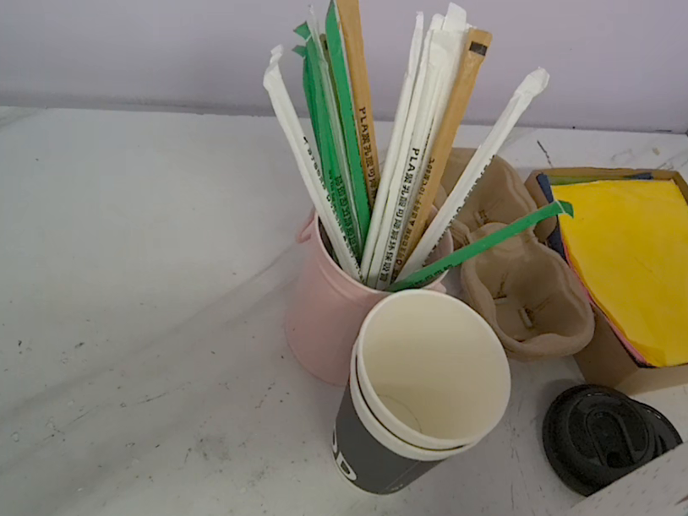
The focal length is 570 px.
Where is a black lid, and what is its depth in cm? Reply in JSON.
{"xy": [608, 432], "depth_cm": 44.2}
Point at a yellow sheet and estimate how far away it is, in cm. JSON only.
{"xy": [669, 291], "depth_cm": 52.6}
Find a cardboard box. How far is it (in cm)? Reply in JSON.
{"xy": [608, 365], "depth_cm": 47.8}
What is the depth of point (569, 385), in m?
0.496
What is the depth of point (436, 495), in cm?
40.4
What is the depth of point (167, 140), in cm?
51.0
